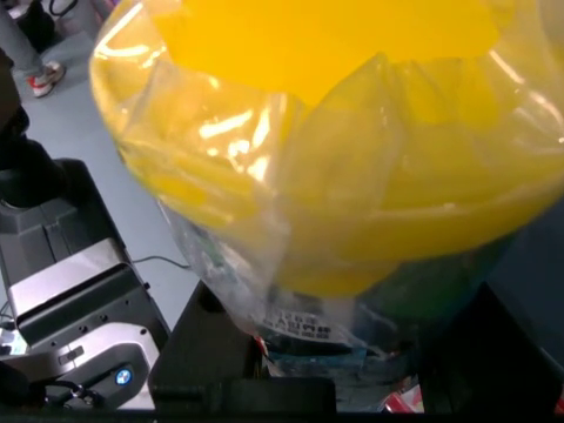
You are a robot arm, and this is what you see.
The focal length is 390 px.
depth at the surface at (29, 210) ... 55.4 centimeters
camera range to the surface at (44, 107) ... 218.2 centimeters
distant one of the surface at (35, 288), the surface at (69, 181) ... The surface at (69, 181)
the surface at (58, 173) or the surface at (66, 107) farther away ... The surface at (66, 107)
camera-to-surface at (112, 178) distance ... 173.6 centimeters
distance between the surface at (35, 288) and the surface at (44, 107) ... 208.7 centimeters
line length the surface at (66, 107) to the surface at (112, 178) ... 70.9 centimeters
